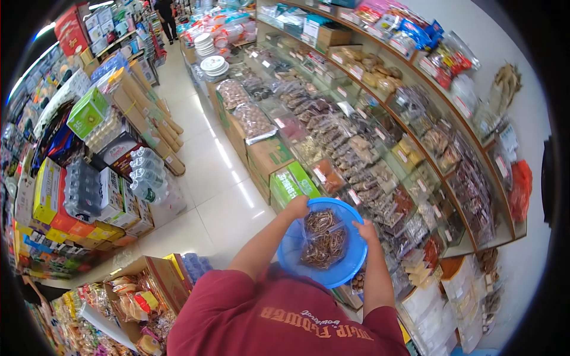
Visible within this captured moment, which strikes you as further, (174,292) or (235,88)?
(235,88)

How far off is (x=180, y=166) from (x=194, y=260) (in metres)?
1.00

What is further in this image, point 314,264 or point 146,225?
point 146,225

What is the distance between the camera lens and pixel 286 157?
1.12 metres

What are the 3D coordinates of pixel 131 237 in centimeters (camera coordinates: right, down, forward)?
(-154.8, 58.1, 141.0)

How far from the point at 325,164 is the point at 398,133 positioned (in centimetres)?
56.1

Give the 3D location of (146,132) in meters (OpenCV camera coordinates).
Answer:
(-1.086, -0.411, 1.185)

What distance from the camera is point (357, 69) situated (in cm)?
77.8

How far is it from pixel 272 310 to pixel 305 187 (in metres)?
0.84

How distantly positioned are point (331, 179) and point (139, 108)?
1.55m

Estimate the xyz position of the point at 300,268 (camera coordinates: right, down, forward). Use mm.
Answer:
(92, 347, 675)

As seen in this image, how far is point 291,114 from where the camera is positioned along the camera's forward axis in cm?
122.5

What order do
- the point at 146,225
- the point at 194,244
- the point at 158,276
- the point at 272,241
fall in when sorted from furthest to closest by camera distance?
the point at 194,244, the point at 146,225, the point at 158,276, the point at 272,241

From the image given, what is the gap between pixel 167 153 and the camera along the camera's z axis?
1.47 meters

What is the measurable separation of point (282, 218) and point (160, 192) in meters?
1.20

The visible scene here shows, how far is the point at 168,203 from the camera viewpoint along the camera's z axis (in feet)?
4.58

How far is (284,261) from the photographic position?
2.068 feet

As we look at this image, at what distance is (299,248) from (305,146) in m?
0.64

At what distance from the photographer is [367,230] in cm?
59.1

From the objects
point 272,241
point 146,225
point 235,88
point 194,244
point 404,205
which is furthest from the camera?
point 194,244

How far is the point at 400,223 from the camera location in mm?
818

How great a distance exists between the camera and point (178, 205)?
153.5 centimetres

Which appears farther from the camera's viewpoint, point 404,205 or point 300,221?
point 404,205
